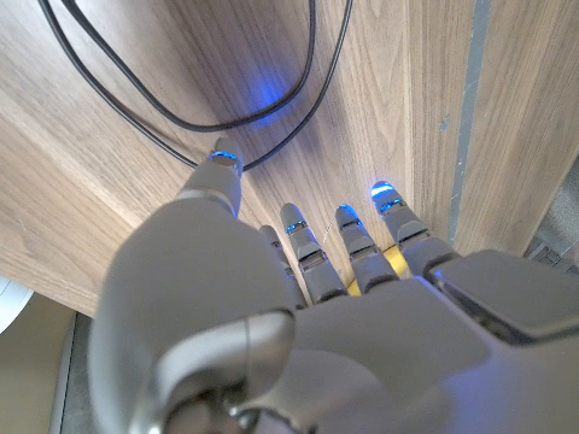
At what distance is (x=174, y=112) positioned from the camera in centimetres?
19.4

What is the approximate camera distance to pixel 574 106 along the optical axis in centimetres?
42.6

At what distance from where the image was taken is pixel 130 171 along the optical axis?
202mm

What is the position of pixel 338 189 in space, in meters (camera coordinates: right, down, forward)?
(0.054, -0.028, 0.314)

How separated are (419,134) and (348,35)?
0.481 ft

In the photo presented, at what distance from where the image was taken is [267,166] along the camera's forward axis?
0.836 ft

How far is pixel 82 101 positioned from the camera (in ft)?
0.545

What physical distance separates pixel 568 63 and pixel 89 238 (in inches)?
22.02

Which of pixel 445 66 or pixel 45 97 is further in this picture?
pixel 445 66

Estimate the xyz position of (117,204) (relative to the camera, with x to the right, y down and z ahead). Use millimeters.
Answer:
(-143, -9, 211)

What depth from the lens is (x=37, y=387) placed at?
2.901 feet

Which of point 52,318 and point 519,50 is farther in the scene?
point 52,318

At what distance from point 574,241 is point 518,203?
199 millimetres

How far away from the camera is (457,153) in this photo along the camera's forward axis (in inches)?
14.61

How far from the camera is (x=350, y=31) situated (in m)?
0.220

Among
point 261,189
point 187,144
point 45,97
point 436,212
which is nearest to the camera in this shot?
point 45,97

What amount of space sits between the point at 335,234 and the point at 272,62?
21.4 centimetres

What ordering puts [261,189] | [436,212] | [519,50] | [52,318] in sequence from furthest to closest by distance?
[52,318] > [436,212] > [519,50] > [261,189]

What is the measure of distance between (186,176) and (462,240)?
1.725 feet

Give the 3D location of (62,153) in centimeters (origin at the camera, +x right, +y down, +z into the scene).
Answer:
(-15.9, -4.1, 17.6)

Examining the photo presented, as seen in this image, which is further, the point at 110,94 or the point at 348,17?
the point at 348,17

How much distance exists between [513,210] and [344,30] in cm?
52.2

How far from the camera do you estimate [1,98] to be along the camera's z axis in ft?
0.485
